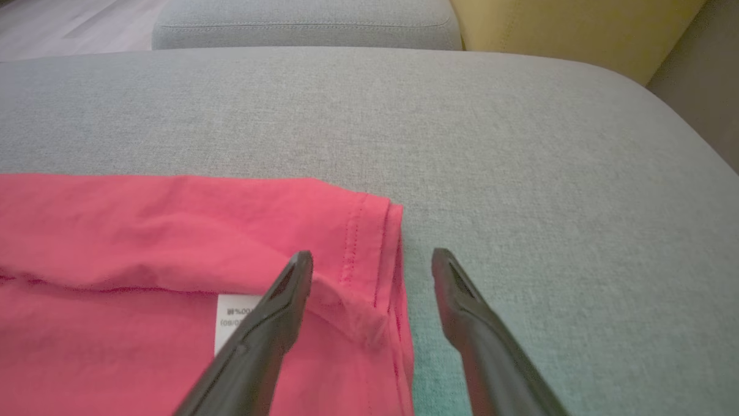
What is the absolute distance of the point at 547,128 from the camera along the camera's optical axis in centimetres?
24.8

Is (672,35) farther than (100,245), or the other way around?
(672,35)

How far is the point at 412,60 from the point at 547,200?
0.705 ft

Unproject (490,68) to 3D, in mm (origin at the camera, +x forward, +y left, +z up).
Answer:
(322, -124, 143)

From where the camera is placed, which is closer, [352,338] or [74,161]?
[352,338]

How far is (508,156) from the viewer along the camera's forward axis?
8.66 inches

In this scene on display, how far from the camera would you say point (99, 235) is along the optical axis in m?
0.148

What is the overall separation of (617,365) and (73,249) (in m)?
0.269

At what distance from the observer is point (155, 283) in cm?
13.4

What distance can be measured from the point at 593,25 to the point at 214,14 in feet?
1.933

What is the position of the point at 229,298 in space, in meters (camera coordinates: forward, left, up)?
(0.127, 0.061, -0.039)

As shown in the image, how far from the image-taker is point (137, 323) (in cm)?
12.6

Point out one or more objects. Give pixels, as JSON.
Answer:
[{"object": "label", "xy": [229, 320]}]

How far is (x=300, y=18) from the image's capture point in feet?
1.684

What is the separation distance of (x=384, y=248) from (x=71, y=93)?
32.6 cm

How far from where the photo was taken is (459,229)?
176mm

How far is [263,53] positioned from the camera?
0.335 meters

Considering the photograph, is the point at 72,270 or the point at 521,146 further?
the point at 521,146
